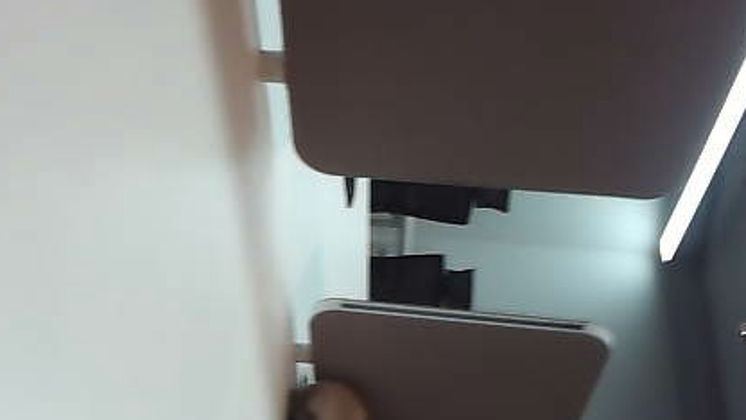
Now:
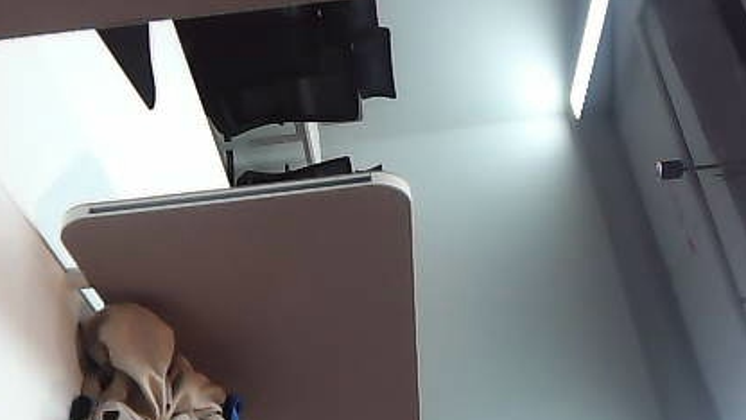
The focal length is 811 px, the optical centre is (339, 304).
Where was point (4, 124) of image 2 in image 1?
[293, 223]
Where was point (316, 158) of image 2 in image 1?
[407, 249]
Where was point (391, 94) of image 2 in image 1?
[502, 209]
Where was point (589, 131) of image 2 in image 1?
[674, 276]
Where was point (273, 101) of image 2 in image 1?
[391, 190]
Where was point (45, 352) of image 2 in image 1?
[276, 412]
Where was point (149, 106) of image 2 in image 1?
[347, 206]
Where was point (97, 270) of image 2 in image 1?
[324, 350]
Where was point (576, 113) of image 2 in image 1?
[664, 256]
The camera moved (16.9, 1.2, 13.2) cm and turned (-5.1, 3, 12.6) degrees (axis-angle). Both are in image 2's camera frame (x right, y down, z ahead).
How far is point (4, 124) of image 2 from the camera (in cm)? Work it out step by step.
Match in image 1: (293, 223)
Lens distortion: small
With the camera's turn undone = (293, 223) rotated by (5.1, -3, -12.6) degrees = (225, 166)
Shift in x = 225 − 4 = 221 px
Pixels from centre = 225 − 339 = -114 px
Depth = (focal length × move right − pixels from centre × move ahead) / shift = (811 × 16.9 − (-114) × 13.2) / 221 = (13705.9 − (-1504.8)) / 221 = 15210.7 / 221 = 68.8 cm
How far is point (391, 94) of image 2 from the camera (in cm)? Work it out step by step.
Match in image 1: (502, 209)
Lens distortion: small
With the camera's turn undone = (502, 209) rotated by (5.1, -3, -12.6) degrees = (428, 107)
Shift in x = 428 − 391 = 37 px
Pixels from centre = 428 − 339 = 89 px
Depth = (focal length × move right − pixels from centre × move ahead) / shift = (811 × 16.9 − 89 × 13.2) / 37 = (13705.9 − 1174.8) / 37 = 12531.1 / 37 = 338.7 cm
